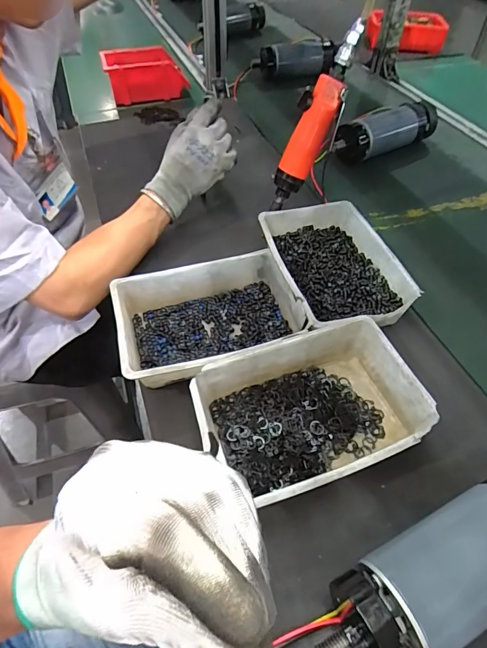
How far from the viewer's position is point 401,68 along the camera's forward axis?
1.161 meters

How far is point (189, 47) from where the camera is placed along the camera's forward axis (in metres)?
1.233

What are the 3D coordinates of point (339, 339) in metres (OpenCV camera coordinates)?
(0.106, 0.017, 0.450)

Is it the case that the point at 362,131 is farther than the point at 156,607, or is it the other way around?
the point at 362,131

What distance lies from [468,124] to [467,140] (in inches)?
3.09

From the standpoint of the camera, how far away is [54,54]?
655 millimetres

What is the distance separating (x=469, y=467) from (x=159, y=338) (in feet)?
1.152

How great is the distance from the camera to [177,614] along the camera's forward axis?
16.5 cm

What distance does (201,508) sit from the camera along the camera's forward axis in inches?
6.34

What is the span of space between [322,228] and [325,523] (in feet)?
1.307

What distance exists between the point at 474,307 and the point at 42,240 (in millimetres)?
585

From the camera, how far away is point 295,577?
0.333 m

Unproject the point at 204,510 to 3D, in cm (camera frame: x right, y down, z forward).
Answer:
(-1.5, 7.3, 16.1)

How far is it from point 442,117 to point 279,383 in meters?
0.774

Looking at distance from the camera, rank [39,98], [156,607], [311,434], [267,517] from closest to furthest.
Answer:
[156,607]
[267,517]
[311,434]
[39,98]

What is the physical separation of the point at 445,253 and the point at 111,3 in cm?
165.7

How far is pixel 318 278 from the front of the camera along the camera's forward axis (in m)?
0.538

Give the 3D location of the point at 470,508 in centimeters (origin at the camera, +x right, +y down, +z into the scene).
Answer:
(17.2, 14.0, 30.9)

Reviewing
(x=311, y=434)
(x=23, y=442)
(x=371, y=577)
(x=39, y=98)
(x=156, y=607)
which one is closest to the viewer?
(x=156, y=607)

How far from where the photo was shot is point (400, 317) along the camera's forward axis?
19.61 inches

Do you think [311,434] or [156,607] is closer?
[156,607]

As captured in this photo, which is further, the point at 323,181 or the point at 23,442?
the point at 23,442

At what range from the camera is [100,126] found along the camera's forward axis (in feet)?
3.019
